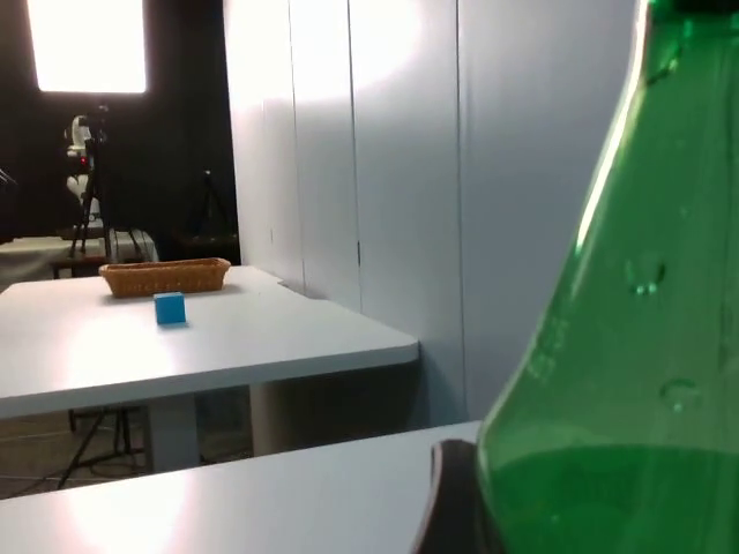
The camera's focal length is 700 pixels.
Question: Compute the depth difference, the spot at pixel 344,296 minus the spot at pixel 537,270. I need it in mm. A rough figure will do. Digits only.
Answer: 654

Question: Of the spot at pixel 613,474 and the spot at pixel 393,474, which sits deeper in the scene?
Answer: spot at pixel 393,474

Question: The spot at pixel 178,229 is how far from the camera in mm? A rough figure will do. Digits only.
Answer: 4583

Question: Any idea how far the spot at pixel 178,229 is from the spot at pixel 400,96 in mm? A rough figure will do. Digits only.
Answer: 3758

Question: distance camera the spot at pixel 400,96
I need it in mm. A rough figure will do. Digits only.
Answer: 1052

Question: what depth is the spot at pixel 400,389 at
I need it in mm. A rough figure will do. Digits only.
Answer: 1134

